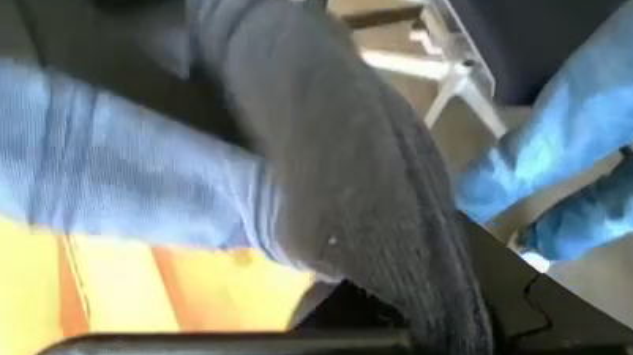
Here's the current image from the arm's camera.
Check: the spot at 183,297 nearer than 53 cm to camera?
Yep.
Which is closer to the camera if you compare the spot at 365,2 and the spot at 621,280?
The spot at 621,280.
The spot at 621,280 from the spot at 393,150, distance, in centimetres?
Approximately 169.1 cm.
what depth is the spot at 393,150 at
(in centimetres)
Approximately 8.2 cm.
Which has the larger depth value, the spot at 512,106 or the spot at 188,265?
The spot at 512,106.
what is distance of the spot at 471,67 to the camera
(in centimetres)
Approximately 147.3 cm.
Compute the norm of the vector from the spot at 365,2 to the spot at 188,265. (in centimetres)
Approximately 171.3 cm.
